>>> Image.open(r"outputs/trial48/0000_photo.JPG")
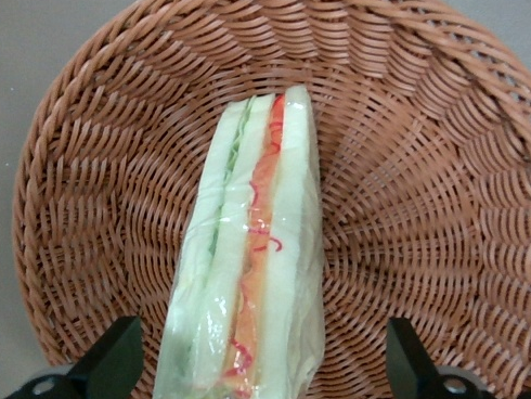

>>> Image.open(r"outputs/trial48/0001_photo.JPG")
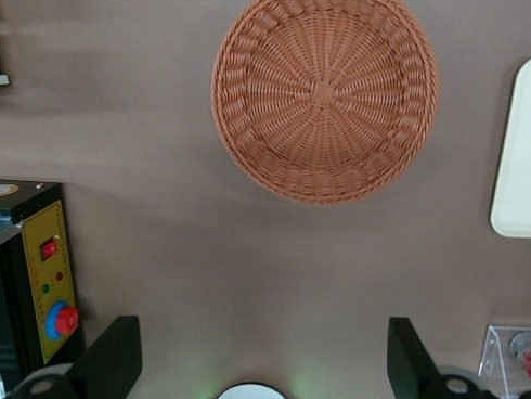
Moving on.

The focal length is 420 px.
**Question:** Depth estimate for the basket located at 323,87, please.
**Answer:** 57.6 cm

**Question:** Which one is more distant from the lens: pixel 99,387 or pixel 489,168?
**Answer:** Pixel 489,168

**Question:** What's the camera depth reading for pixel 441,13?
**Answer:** 53.7 cm

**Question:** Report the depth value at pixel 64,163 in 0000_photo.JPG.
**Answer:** 23.8 cm

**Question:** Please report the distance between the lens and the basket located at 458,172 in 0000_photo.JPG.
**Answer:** 21.7 cm

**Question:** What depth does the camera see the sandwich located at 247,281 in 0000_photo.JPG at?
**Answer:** 15.8 cm

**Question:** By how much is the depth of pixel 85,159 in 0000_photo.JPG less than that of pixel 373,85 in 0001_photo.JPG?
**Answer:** 32.2 cm

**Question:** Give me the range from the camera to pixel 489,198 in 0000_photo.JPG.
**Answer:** 21.0 cm

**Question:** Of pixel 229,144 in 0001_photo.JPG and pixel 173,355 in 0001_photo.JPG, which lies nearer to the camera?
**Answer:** Pixel 229,144 in 0001_photo.JPG

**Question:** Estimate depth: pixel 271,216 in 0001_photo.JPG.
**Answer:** 66.0 cm

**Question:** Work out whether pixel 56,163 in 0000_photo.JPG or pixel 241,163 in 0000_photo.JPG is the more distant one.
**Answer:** Pixel 56,163 in 0000_photo.JPG

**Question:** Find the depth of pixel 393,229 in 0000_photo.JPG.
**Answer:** 23.2 cm

